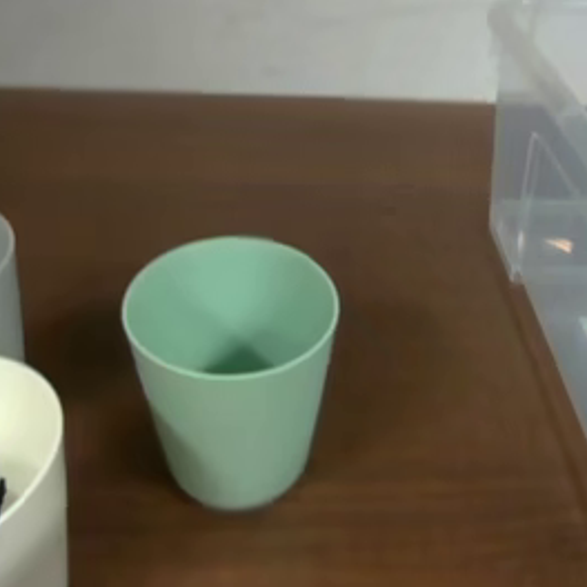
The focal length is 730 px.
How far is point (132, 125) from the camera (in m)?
0.569
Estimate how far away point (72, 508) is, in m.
0.280
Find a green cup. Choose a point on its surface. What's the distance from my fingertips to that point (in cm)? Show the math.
Where the fingertips would meet: pixel (339, 453), depth ≈ 9.5 cm
Green cup: pixel (234, 299), depth ≈ 30.2 cm
Forward = object depth - fingertip depth = 30.2 - 9.5 = 20.7 cm
Right of the fingertips ≈ -4.6 cm
Down from the fingertips ≈ 0.8 cm
Total distance = √(forward² + right² + down²) = √(20.7² + (-4.6)² + 0.8²) = 21.2 cm
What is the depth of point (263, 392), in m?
0.234
